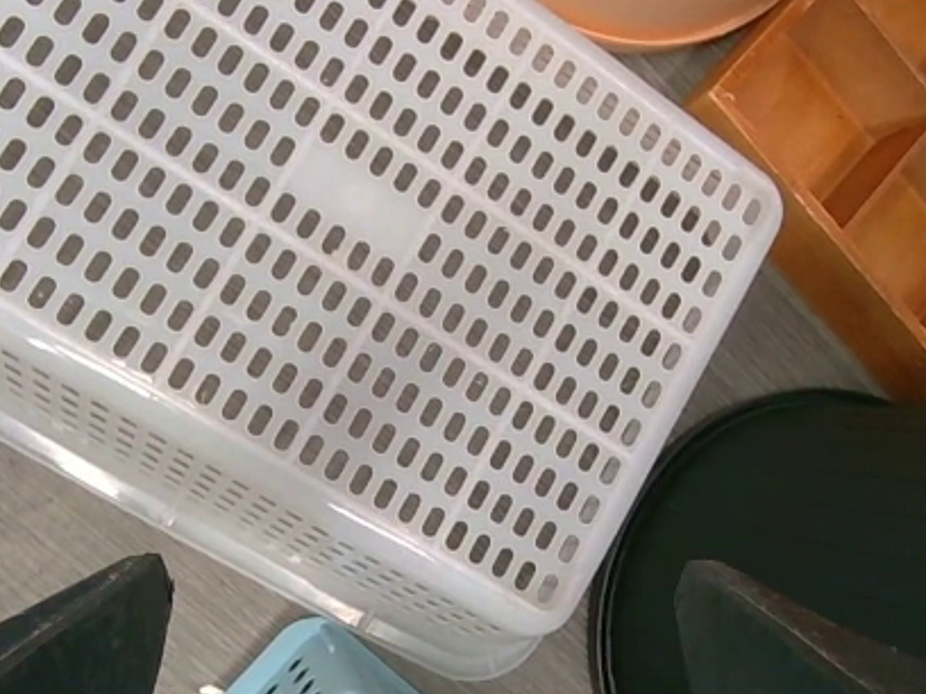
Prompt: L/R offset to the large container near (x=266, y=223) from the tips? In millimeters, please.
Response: 52 millimeters to the left

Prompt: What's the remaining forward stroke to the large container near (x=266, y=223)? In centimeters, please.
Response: 16.4 centimeters

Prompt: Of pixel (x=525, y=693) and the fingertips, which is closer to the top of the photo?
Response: the fingertips

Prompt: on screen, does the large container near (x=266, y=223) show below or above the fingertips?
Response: above

